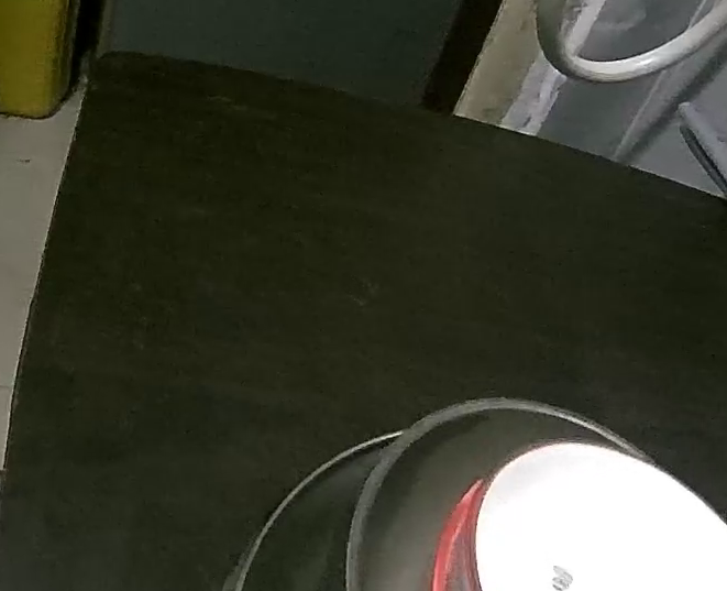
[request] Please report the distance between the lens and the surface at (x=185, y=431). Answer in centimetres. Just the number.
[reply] 25.1
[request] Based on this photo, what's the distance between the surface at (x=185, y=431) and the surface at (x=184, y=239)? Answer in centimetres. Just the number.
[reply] 9.3
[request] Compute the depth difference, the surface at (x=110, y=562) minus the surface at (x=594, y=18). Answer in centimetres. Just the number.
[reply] -49.8
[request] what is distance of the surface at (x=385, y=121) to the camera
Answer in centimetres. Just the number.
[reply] 43.5
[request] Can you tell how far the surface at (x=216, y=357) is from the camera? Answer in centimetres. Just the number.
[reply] 27.8
